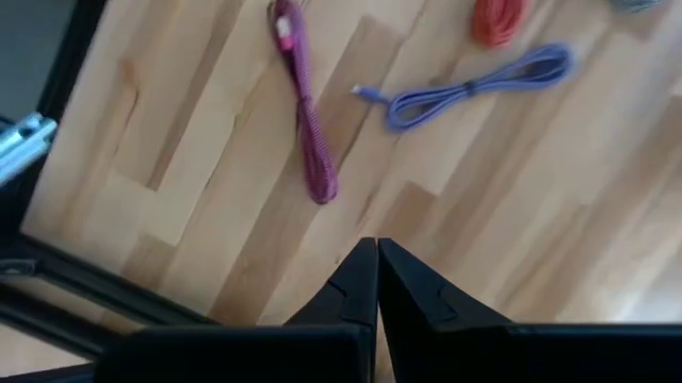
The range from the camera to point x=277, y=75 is 28.5 cm.
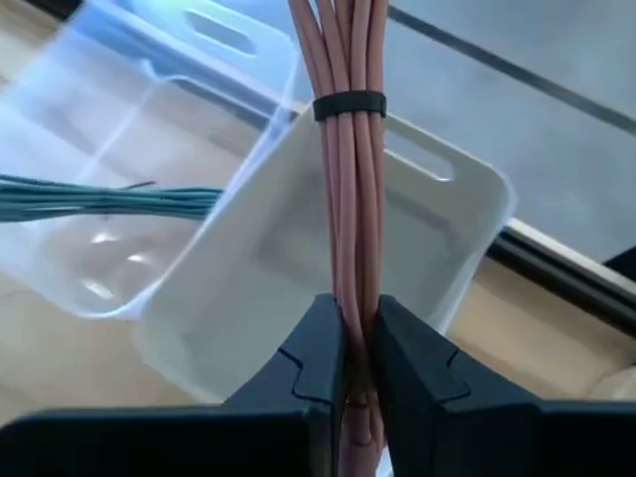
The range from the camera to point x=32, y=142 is 33.5 cm.
